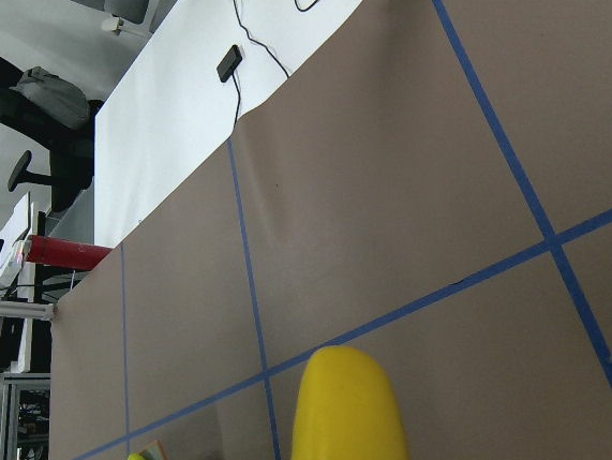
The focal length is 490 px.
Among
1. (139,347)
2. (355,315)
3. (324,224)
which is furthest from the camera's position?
(139,347)

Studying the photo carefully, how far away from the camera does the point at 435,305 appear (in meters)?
0.493

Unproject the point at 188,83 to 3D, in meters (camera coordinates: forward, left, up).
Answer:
(1.217, 0.287, 0.359)

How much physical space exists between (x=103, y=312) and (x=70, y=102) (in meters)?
1.808

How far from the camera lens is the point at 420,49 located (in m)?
0.569

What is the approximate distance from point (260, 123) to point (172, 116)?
552 millimetres

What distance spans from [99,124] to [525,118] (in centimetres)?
147.6

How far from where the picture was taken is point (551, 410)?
1.304 ft

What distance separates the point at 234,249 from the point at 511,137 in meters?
0.443

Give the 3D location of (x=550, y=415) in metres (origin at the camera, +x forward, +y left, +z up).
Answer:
(0.398, -0.200, -0.152)

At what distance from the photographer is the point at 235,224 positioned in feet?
2.538

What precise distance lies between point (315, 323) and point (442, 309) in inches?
6.98

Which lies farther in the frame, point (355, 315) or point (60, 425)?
point (60, 425)

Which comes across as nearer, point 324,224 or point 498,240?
point 498,240

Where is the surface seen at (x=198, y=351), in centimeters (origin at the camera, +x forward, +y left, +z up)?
(78.3, 16.9, -19.1)

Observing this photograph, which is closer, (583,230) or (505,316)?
(583,230)

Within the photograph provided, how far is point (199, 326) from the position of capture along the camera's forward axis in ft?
2.602

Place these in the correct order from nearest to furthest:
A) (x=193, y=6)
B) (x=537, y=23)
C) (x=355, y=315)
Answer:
(x=537, y=23) → (x=355, y=315) → (x=193, y=6)

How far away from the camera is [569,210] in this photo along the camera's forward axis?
0.416 meters

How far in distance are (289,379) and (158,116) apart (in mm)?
911

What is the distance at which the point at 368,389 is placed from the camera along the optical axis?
16.8 centimetres

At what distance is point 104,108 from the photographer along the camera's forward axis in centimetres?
161.9

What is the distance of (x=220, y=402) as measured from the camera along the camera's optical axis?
2.359 feet
